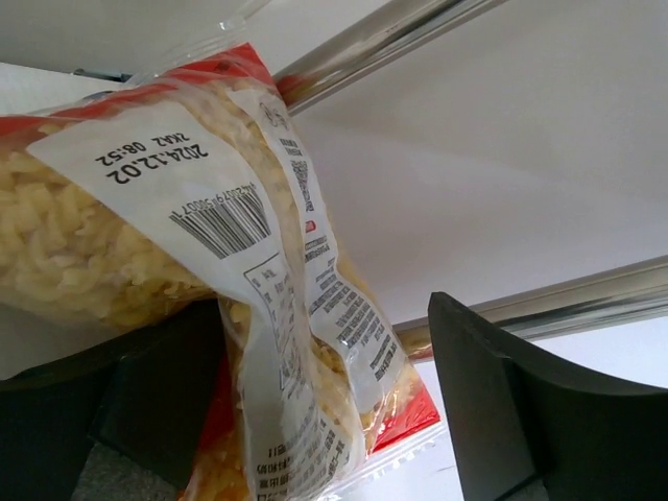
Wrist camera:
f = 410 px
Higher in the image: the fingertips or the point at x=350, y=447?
the fingertips
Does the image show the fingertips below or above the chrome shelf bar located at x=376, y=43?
below
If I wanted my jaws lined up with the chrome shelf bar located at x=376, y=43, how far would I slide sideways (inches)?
right: 0.9 in
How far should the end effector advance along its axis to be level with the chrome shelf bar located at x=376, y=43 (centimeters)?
13.3 cm
